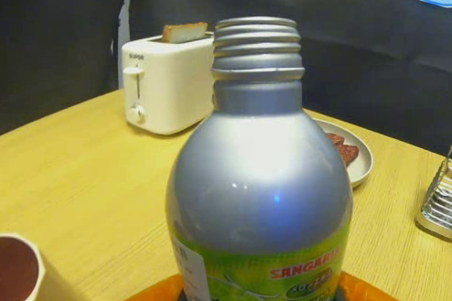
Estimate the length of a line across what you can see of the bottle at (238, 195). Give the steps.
Actual size ≈ 5.6 cm
Endpoints: (169, 182), (351, 217)
Size in pixels = √((351 - 169)² + (217 - 182)²) = 185 px
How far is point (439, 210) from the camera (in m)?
0.314
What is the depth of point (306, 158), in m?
0.083
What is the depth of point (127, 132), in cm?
48.5
